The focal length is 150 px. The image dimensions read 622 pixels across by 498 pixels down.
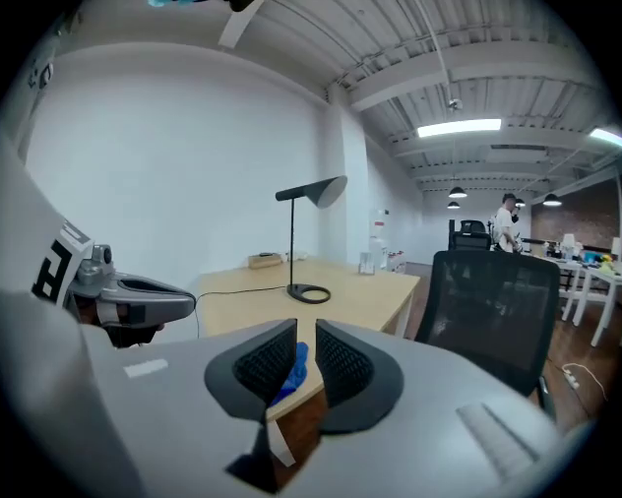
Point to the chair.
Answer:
(494, 303)

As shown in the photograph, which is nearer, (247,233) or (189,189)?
(189,189)

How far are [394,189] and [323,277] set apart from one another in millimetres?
3157

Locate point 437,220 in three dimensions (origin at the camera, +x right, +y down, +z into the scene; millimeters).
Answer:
(4016, -871, 3832)

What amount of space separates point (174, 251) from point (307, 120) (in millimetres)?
1753

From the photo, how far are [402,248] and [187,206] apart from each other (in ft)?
13.562

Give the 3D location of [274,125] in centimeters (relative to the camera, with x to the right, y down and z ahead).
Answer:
(-33.5, -112.4, 109.0)

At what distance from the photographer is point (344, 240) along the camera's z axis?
59.86 inches

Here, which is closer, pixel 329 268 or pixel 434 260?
pixel 434 260

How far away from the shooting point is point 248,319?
0.442m

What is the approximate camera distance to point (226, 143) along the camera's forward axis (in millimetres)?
875

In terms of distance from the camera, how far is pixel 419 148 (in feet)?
7.529

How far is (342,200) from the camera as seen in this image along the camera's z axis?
58.52 inches

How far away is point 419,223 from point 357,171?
13.550 ft

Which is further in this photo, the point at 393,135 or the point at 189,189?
the point at 393,135

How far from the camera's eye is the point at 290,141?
48.35 inches

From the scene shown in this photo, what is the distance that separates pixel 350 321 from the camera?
0.438 metres

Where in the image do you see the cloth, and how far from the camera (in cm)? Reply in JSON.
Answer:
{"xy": [299, 366], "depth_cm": 25.8}

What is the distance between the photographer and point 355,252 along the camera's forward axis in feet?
5.372
